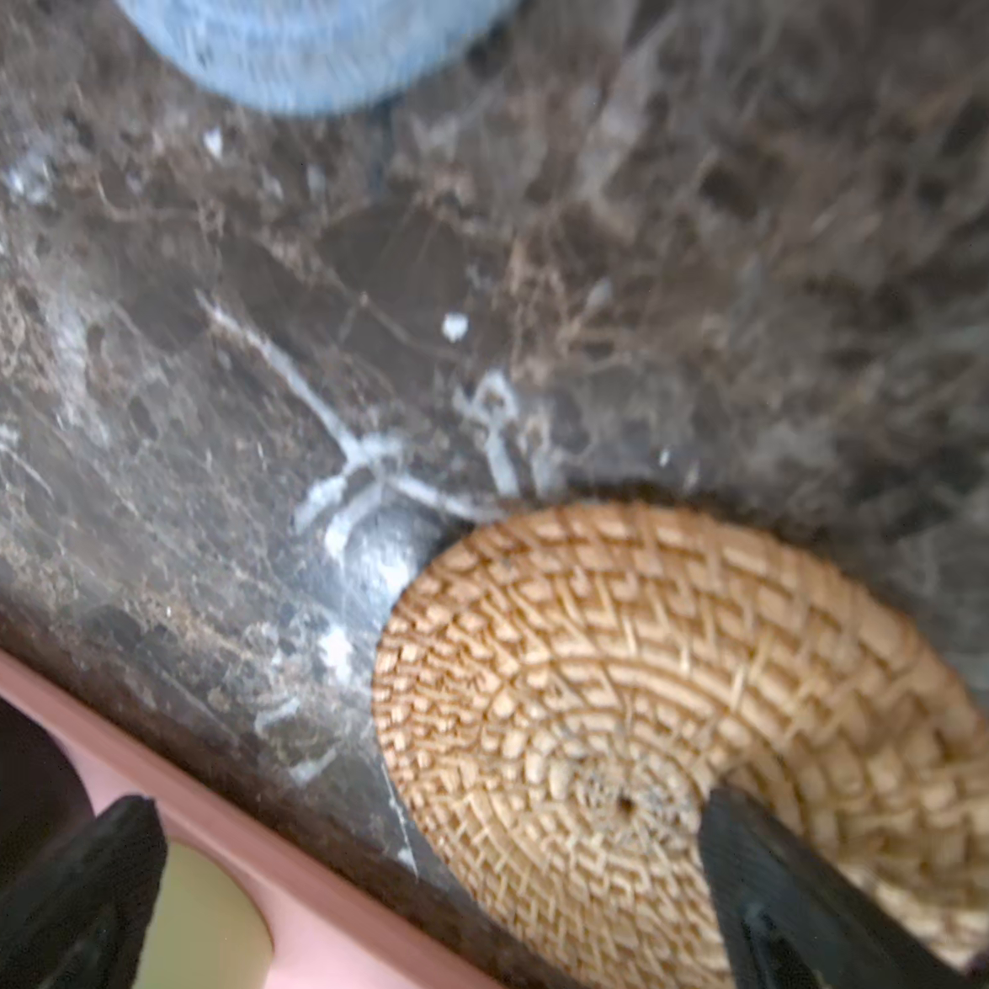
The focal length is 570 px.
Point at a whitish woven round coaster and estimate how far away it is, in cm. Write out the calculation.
Pixel: (621, 657)
Opposite edges: (407, 805), (966, 692)
Span in pixels = sqrt((966 - 407)**2 + (805 - 692)**2) = 570 px
Actual span ~ 10.3 cm
Depth = focal length * actual span / span in pixels = 570 * 10.3 / 570 = 10.3 cm
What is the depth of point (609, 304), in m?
0.08
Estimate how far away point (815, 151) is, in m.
0.07
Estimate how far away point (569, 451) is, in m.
0.09
